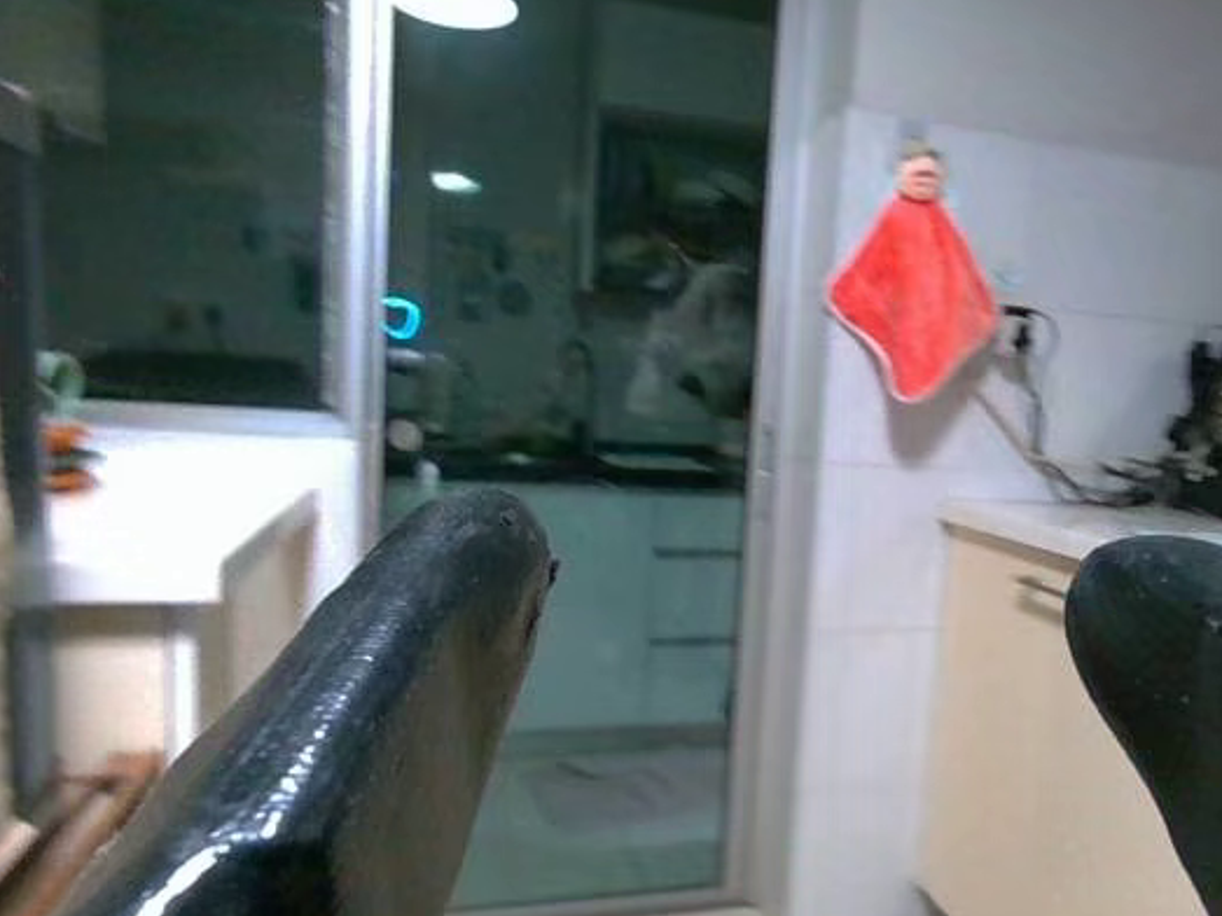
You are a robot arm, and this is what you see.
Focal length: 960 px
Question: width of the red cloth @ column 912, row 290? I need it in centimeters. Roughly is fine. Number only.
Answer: 19

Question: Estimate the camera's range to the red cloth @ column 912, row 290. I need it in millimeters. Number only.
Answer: 1271

